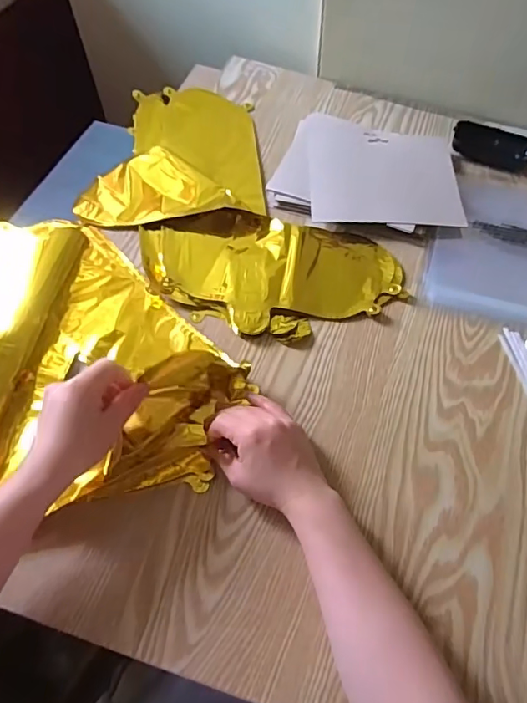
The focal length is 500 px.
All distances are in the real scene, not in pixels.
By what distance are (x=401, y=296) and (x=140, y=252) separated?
308 millimetres

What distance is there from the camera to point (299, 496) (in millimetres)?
403

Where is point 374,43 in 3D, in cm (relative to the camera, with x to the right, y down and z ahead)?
(18.5, -50.2, 86.4)

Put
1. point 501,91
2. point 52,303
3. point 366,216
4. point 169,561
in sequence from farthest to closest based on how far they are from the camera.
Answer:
1. point 501,91
2. point 366,216
3. point 52,303
4. point 169,561

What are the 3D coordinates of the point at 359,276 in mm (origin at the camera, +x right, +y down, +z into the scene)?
(114, -87, 593)

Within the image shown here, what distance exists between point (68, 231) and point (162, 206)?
117mm

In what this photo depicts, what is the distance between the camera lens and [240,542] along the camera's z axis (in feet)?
1.407

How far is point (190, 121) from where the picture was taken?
2.435 feet

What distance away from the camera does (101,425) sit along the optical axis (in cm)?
41.4

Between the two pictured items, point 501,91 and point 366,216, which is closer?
point 366,216

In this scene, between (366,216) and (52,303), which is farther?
(366,216)

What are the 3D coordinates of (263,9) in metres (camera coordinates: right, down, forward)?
(0.004, -0.641, 1.015)

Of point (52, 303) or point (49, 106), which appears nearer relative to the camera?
point (52, 303)

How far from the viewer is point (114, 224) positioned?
64.8 cm

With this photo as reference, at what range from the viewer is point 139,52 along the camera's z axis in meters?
1.057

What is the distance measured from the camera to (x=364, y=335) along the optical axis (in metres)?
0.549

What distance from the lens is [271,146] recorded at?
28.67 inches

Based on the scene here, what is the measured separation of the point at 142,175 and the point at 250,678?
0.587 meters

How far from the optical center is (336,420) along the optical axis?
49.4 centimetres

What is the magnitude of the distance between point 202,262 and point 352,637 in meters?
0.429

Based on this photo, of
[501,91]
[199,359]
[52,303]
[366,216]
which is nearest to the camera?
[199,359]

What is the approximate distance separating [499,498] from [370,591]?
17.3 centimetres

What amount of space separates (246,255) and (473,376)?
0.293 meters
